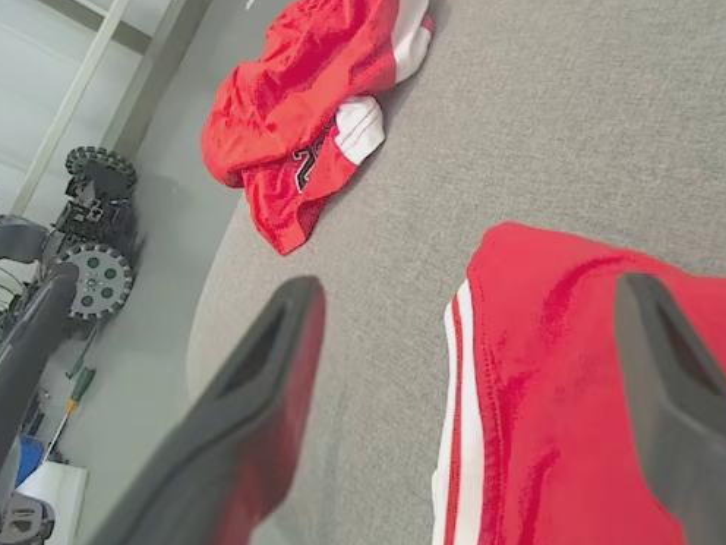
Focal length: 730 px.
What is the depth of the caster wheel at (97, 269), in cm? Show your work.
Physical size ~ 17.9 cm
Opposite edges: (94, 243), (105, 319)
Size in the image = sqrt((105 - 94)**2 + (319 - 243)**2) = 77 px
Depth = focal length * physical size / size in the image = 730 * 17.9 / 77 = 169.7 cm
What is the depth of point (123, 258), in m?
1.728
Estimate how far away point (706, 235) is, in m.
0.235
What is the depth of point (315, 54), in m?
0.451
